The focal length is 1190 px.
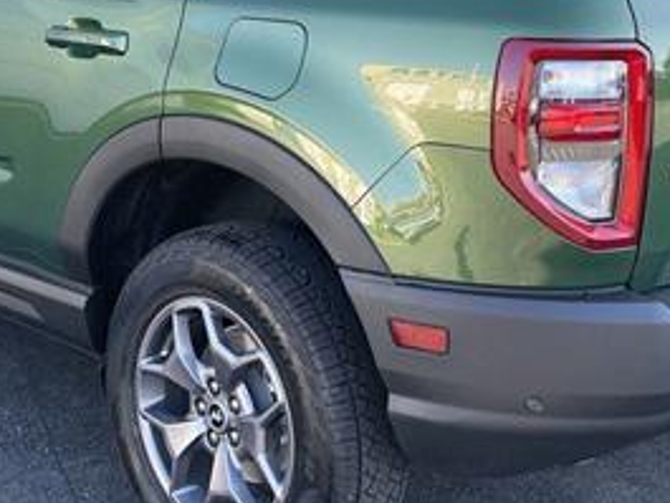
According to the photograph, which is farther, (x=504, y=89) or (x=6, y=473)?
(x=6, y=473)

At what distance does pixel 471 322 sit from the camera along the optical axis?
2.29 metres

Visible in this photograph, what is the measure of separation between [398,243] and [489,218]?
0.67 feet

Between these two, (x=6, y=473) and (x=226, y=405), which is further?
(x=6, y=473)

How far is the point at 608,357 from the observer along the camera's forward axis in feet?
7.36

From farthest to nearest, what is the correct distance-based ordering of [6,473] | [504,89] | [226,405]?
[6,473] > [226,405] > [504,89]

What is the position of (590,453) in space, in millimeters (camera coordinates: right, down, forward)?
(504, 395, 2413)

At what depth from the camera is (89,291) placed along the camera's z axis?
3.08 meters

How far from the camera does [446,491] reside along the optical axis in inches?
132

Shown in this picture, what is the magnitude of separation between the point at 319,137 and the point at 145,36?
0.60m

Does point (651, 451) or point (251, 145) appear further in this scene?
point (651, 451)

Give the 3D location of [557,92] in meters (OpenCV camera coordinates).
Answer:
(0.41, -0.29, 2.15)

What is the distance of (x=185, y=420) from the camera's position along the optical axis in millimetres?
2907

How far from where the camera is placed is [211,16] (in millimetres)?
2623

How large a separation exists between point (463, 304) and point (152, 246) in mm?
1105

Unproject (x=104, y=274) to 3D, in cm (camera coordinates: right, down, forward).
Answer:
(-60, 6, 309)

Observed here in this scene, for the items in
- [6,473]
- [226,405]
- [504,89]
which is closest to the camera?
[504,89]

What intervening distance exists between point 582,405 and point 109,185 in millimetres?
1260

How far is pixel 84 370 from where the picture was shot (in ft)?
13.6

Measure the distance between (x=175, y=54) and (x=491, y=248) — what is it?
0.90m

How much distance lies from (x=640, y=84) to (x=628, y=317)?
43 cm

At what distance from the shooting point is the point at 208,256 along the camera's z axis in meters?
2.68

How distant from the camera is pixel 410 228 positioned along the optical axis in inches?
91.5
